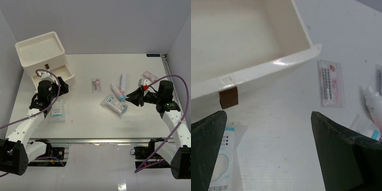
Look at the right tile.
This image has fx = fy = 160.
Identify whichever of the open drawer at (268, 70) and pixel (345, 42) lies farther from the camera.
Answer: Pixel (345, 42)
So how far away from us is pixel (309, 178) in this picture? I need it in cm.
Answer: 32.4 cm
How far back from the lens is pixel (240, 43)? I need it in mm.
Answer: 324 mm
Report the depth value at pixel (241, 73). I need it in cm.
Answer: 16.0 cm
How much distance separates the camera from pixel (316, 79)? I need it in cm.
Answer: 39.1 cm
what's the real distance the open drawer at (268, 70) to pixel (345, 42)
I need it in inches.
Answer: 14.6 in
